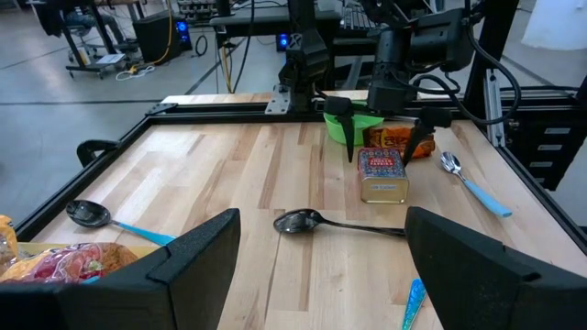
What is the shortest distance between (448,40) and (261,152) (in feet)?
1.166

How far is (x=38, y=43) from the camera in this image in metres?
5.195

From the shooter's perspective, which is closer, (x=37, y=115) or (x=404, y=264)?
(x=404, y=264)

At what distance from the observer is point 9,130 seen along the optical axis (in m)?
2.869

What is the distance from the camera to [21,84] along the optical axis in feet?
13.138

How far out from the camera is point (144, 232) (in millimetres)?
414

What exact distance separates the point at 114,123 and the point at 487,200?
3.232 meters

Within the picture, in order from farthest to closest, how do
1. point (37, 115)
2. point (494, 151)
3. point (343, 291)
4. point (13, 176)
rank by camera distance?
point (37, 115)
point (13, 176)
point (494, 151)
point (343, 291)

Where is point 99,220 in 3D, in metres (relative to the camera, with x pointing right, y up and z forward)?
(-0.287, -0.077, 0.429)

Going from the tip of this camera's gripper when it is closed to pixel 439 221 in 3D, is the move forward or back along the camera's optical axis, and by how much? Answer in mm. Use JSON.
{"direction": "back", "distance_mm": 18}

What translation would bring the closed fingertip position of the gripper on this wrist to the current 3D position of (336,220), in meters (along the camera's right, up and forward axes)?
(0.046, -0.055, 0.306)

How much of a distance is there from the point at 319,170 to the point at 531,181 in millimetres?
326

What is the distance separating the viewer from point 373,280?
334 mm

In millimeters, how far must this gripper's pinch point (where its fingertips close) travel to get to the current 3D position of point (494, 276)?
56

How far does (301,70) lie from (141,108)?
10.002 ft

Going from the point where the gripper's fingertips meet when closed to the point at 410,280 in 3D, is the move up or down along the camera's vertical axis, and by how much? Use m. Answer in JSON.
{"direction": "down", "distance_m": 0.108}

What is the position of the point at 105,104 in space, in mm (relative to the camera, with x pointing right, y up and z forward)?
(-2122, 699, 3283)

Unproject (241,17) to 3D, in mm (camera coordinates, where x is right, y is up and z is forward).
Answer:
(-199, 546, 1076)

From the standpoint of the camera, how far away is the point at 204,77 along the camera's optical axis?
381.7 centimetres

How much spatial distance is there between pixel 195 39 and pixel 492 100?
5.436 meters

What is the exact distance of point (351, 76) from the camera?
5.757 ft

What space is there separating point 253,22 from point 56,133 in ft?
8.920

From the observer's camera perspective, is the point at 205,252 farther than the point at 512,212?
No

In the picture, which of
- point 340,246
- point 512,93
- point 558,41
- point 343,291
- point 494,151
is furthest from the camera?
point 558,41

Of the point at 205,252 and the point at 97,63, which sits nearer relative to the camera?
the point at 205,252

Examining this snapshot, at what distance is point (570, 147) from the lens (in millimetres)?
625

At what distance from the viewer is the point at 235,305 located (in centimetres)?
32.0
